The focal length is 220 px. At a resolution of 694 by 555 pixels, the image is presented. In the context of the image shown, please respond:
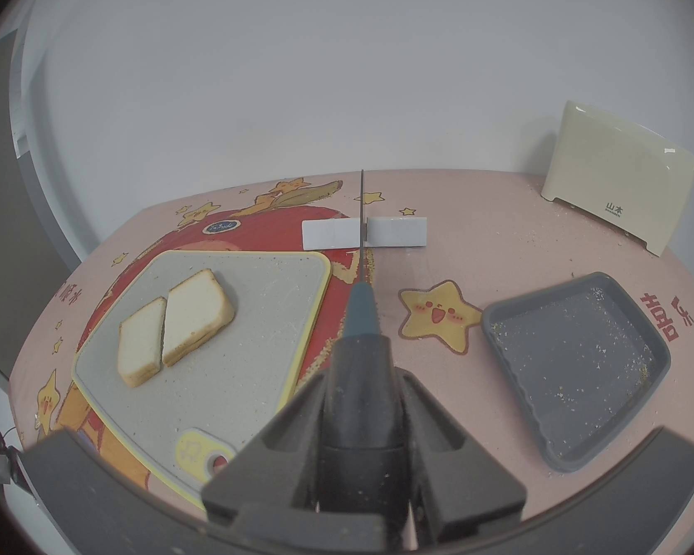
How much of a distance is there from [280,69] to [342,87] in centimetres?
11.4

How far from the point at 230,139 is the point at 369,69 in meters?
0.292

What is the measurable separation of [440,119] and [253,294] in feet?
1.305

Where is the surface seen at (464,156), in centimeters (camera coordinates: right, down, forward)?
(22.3, -23.0, 33.7)

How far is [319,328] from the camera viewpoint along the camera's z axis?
146 mm

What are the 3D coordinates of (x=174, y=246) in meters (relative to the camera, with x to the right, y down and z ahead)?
(-0.251, -0.040, 0.266)

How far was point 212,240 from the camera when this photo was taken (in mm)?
258

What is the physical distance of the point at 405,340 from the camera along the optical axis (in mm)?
131

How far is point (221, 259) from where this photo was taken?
0.217 meters

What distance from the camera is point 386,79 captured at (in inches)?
10.47

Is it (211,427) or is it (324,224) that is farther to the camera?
(324,224)

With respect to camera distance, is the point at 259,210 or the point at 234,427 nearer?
the point at 234,427

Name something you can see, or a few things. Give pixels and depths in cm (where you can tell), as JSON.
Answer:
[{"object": "cutting board", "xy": [250, 374], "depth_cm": 12.3}, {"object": "knife", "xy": [361, 308], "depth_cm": 7.9}, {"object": "bread halves", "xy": [170, 326], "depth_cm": 14.2}, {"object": "grey square tray-like plate", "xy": [577, 358]}, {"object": "toaster", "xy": [619, 175]}, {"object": "white holder", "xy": [393, 231], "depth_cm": 18.7}]

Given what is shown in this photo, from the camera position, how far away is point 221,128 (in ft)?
1.106

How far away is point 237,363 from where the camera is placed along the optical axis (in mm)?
129

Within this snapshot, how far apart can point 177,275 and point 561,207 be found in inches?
20.63

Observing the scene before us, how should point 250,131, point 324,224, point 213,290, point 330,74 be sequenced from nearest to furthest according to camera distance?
point 213,290 → point 324,224 → point 330,74 → point 250,131

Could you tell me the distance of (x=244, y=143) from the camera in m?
0.358
